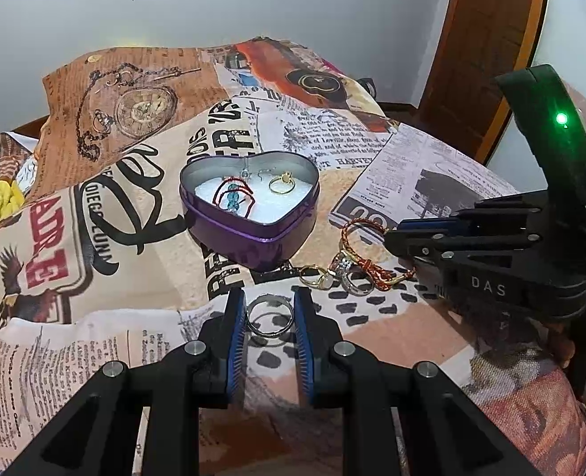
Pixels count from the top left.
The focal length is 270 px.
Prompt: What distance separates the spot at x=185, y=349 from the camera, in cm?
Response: 7.5 cm

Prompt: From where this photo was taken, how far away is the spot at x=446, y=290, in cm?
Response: 12.5 cm

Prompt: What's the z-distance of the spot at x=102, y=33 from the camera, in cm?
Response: 75.3 cm

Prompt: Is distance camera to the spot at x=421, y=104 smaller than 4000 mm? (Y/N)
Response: Y

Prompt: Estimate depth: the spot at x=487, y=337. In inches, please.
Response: 4.7 in

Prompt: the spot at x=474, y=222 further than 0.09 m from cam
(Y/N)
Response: Y

